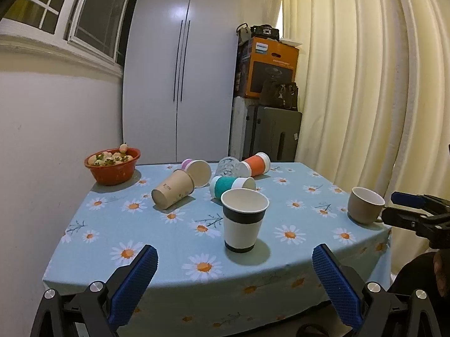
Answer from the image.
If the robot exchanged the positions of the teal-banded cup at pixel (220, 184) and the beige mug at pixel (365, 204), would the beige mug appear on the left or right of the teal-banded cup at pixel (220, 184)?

left

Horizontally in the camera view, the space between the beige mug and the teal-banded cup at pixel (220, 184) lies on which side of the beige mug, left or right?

left

